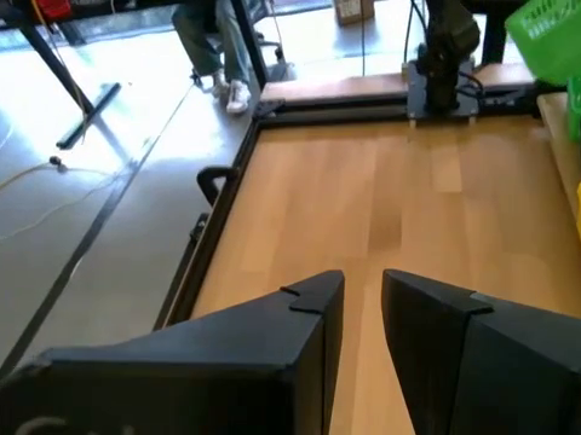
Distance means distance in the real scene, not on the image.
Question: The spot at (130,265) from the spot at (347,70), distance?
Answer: 6.4 ft

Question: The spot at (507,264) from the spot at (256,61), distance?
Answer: 8.6 ft

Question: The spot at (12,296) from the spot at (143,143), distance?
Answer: 4.2 ft

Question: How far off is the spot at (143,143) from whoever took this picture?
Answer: 9.6 ft

